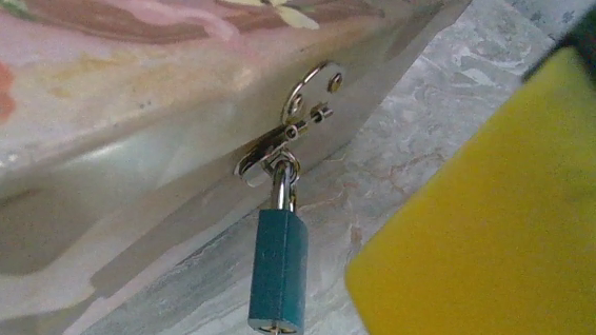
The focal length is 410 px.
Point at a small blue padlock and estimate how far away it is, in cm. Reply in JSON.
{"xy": [281, 251], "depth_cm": 8.6}
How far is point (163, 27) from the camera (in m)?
0.07
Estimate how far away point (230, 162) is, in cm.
9.3
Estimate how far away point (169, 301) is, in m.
0.13
